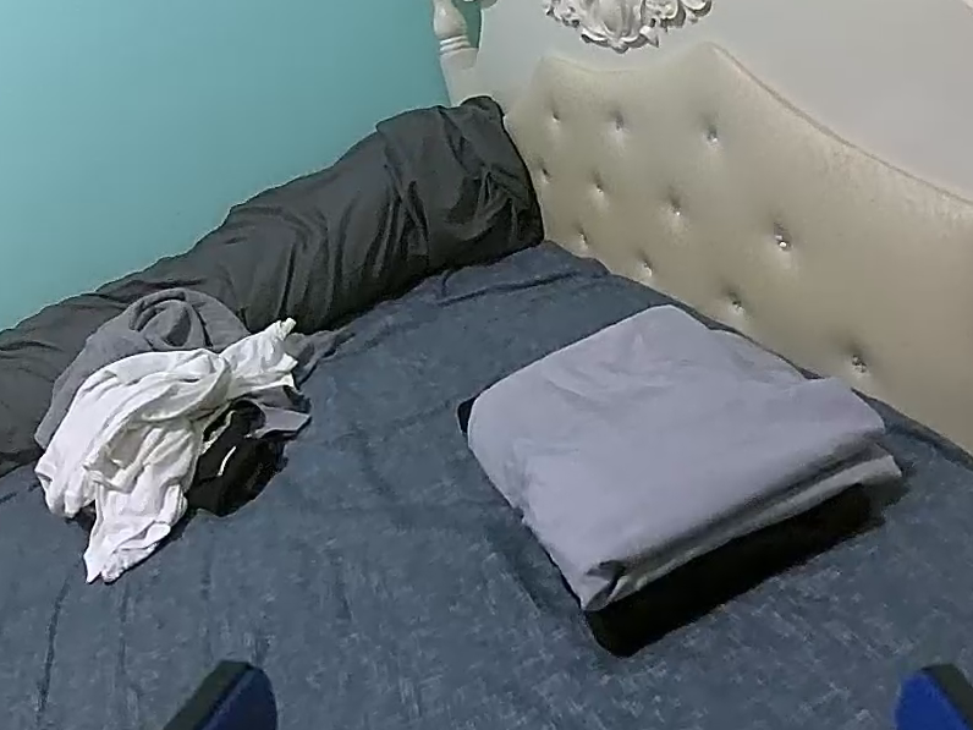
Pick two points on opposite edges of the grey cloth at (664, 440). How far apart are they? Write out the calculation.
Actual size ≈ 24.5 cm
Opposite edges: (513, 506), (807, 379)
Size in pixels = sqrt((807 - 513)^2 + (506 - 379)^2) = 320 px
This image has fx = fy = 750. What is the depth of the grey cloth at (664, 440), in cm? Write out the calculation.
Depth = focal length * actual size / size in pixels = 750 * 24.5 / 320 = 57.4 cm
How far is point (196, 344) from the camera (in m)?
1.06
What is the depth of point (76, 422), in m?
0.86
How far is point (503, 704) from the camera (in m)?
0.48
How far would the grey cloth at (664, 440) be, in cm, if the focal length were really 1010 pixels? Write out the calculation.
Depth = focal length * actual size / size in pixels = 1010 * 24.5 / 320 = 77.3 cm
